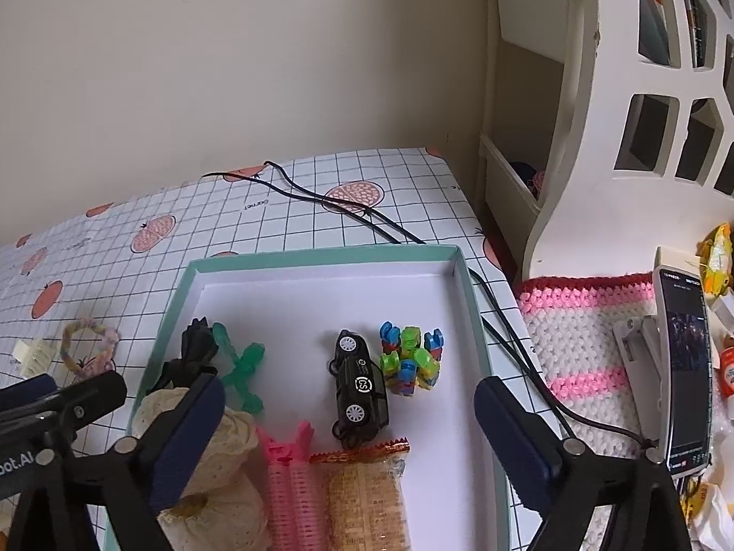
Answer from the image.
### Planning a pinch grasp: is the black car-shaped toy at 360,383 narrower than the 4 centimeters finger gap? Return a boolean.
true

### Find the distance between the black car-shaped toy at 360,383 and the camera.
From the lens, the black car-shaped toy at 360,383 is about 17.7 centimeters away.

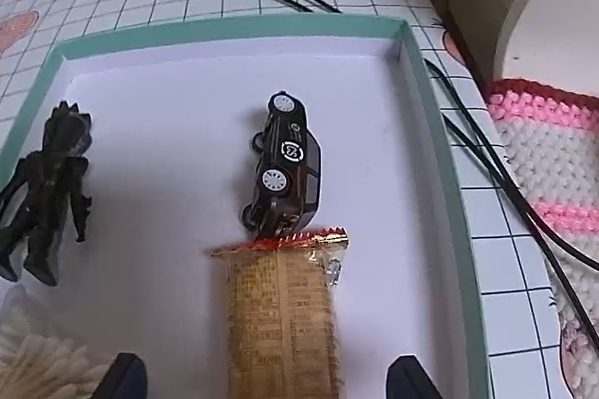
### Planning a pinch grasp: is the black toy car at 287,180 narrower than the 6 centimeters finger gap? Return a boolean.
true

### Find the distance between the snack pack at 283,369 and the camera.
From the lens, the snack pack at 283,369 is about 14.3 centimeters away.

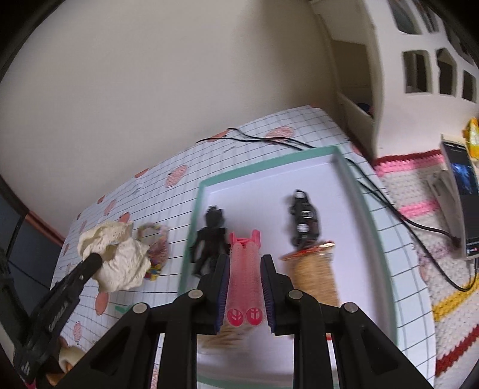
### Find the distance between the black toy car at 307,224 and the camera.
From the lens, the black toy car at 307,224 is about 18.1 centimeters away.

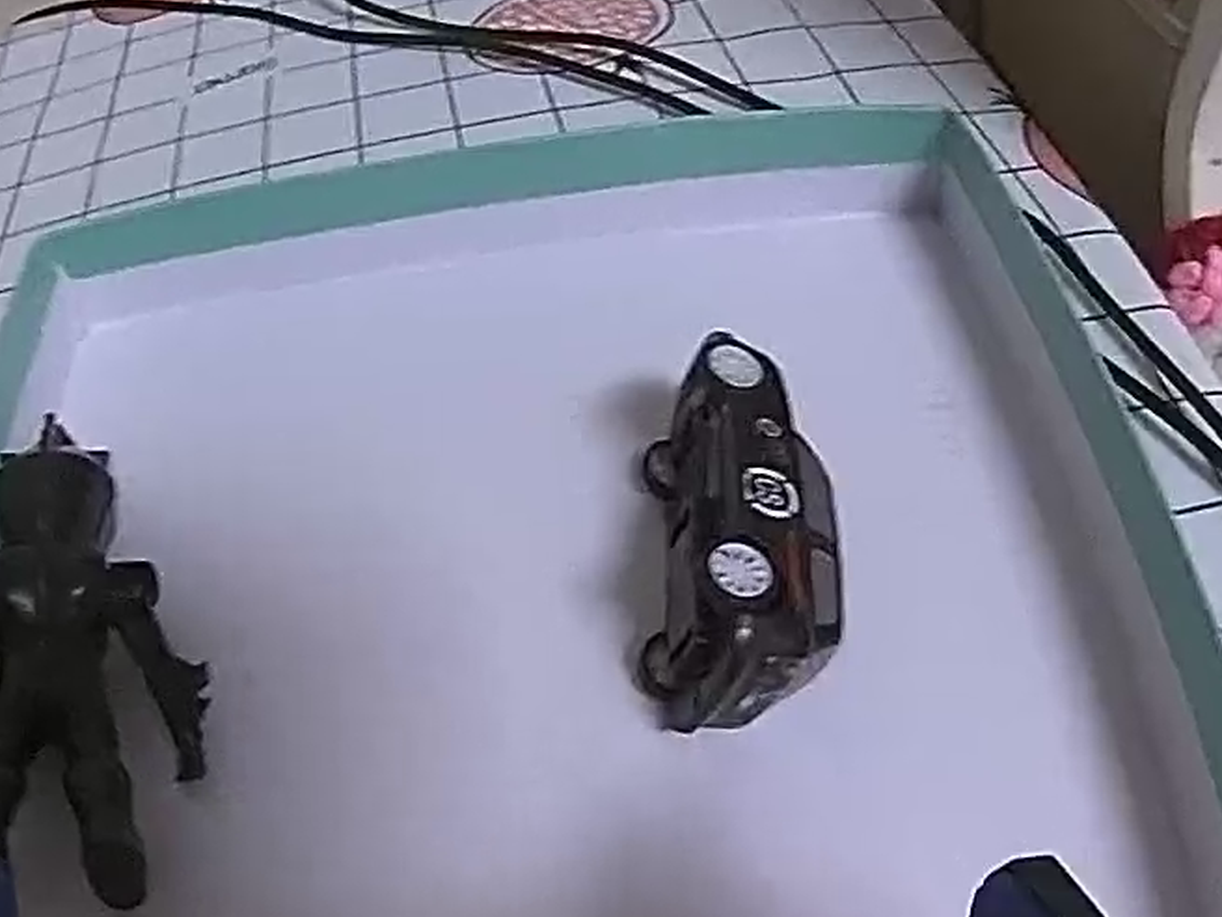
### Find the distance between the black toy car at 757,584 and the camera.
From the lens, the black toy car at 757,584 is about 17.1 centimeters away.

